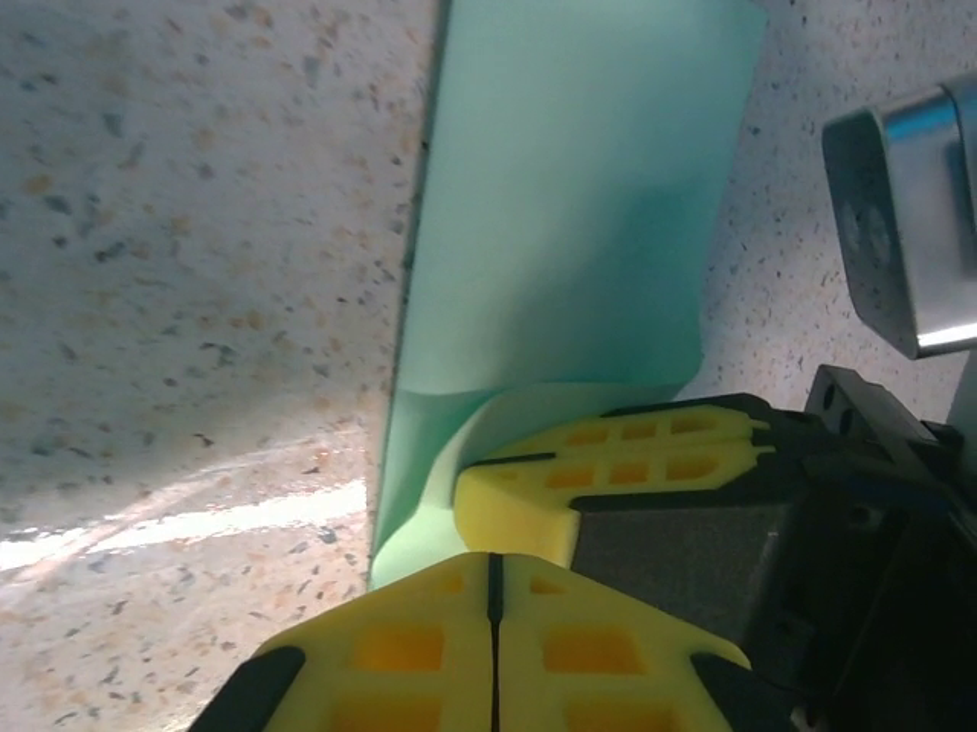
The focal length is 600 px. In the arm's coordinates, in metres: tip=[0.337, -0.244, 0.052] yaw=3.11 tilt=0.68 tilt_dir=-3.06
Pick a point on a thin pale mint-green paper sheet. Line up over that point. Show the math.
Thin pale mint-green paper sheet: pixel (588, 115)
Going straight down, the gripper lands at: (372, 469)
Error right in the picture ≈ 0.056 m
Error up in the picture ≈ 0.068 m
Picture right, in the arm's axes = (cos(yaw), sin(yaw)) = (cos(3.11), sin(3.11)) = (-1.000, 0.032)
Picture up, in the arm's axes = (-sin(yaw), cos(yaw)) = (-0.032, -1.000)
Move = error right × picture right + error up × picture up = 0.056 × (-1.000, 0.032) + 0.068 × (-0.032, -1.000) = (-0.058, -0.066) m
Target = tip + move = (0.337, -0.244) + (-0.058, -0.066) = (0.279, -0.310) m
Length of the move = √((-0.058)² + (-0.066)²) = 0.088 m
Lined up before moving (within 0.02 m)? 0.088 ≥ 0.02, so no
